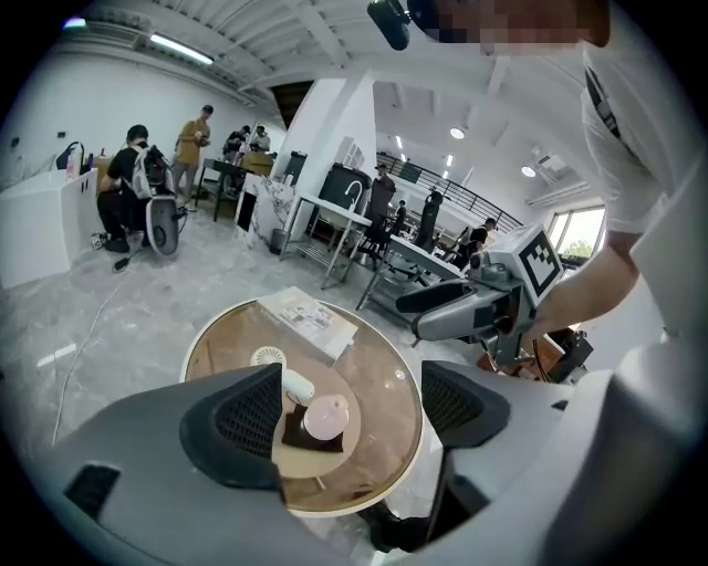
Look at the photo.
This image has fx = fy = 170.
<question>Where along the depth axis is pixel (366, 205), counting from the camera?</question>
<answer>About 6.8 ft.</answer>
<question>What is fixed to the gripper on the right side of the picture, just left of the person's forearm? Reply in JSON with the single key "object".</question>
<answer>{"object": "black and white square marker"}</answer>
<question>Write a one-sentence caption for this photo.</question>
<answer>A gripper's view of a small round table in a bright, white-walled workspace with several people in the background.</answer>
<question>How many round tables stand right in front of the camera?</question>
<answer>Just one</answer>
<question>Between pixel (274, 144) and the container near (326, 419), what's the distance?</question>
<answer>About 20.5 ft.</answer>
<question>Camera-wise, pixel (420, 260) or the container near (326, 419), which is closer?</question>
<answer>The container near (326, 419).</answer>
